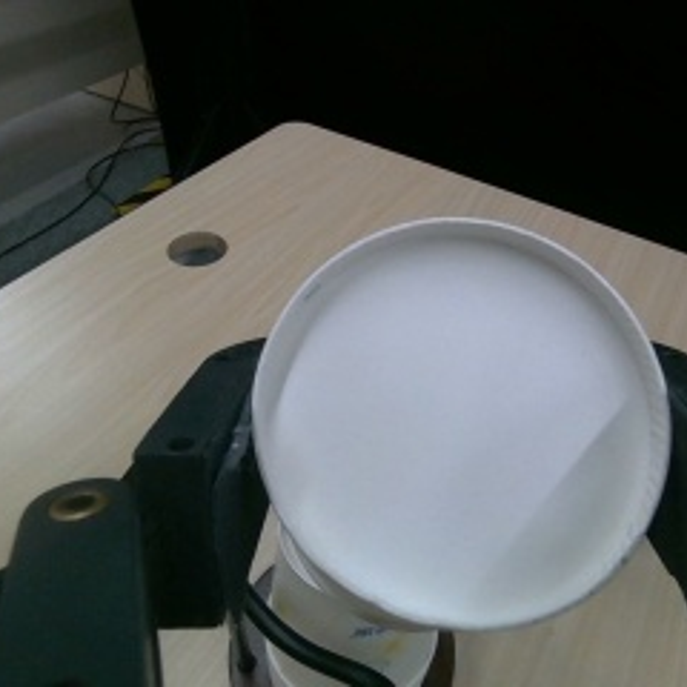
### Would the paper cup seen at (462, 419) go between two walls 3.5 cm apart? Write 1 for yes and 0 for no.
0

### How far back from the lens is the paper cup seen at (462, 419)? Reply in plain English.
Somewhere near 8.1 cm.

